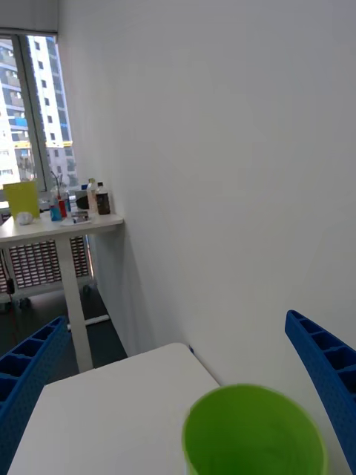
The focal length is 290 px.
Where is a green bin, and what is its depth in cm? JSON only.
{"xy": [239, 429], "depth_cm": 42.6}
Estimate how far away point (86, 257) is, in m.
3.472
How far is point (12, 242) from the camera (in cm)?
128.4
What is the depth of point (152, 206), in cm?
101.8
